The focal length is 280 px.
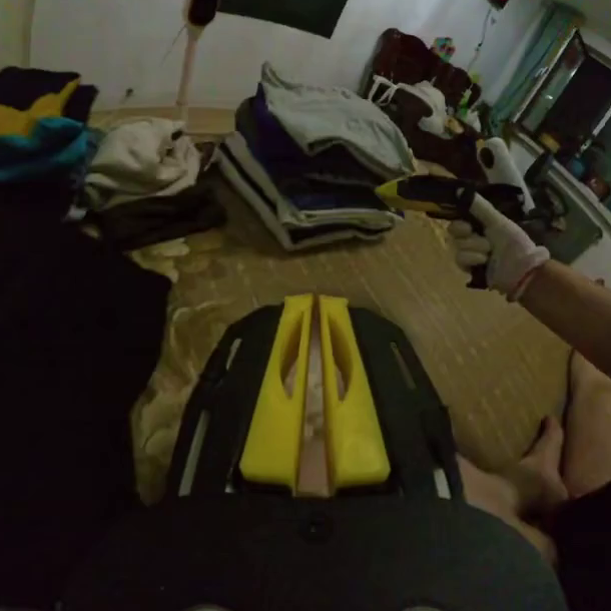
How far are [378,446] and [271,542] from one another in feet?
0.117

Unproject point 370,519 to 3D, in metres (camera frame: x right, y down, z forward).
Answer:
(0.013, 0.043, 0.046)

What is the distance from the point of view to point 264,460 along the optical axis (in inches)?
2.48

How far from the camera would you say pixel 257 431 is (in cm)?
7.0

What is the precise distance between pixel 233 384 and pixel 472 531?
0.241 ft

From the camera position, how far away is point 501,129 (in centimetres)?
286.9

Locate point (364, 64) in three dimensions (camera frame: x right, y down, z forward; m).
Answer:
(0.557, -2.441, 2.224)

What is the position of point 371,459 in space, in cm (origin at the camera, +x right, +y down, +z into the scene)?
(1.6, 3.8, 6.3)

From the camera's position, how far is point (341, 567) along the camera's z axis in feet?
0.125

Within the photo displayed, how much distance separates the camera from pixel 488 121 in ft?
9.452

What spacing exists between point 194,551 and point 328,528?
0.090ft

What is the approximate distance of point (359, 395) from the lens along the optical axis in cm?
7.9

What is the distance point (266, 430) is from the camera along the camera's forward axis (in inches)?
2.75

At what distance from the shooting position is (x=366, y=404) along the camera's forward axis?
0.250ft

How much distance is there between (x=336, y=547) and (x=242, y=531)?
19mm

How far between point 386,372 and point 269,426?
3.9 cm

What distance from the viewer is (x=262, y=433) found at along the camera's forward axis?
0.227 ft
